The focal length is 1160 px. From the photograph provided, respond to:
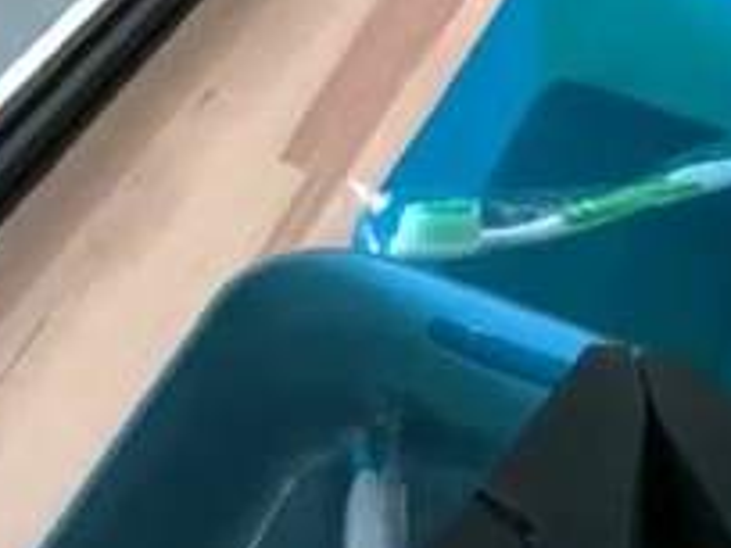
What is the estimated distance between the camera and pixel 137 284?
40.5 centimetres

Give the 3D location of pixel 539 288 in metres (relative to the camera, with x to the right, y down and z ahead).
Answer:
(0.060, 0.005, 0.391)

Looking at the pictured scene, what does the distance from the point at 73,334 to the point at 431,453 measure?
0.416 ft

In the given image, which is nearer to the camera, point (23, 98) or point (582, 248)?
point (582, 248)

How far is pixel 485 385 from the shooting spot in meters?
0.324

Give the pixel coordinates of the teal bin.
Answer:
[607, 155]

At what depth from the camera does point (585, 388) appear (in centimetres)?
9.5

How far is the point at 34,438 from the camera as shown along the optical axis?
371mm

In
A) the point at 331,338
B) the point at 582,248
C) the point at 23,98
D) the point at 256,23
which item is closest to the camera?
the point at 331,338

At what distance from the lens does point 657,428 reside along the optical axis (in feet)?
0.287

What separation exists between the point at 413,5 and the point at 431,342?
0.219 meters

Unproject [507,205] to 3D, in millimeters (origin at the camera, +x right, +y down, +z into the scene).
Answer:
(45, -22, 362)

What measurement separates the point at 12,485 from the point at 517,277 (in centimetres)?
16.7

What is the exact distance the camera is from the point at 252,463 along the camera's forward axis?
0.339 meters

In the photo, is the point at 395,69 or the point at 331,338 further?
the point at 395,69

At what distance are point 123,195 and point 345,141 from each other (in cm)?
8.3

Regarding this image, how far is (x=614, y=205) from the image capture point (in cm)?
38.3

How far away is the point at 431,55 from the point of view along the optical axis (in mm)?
475
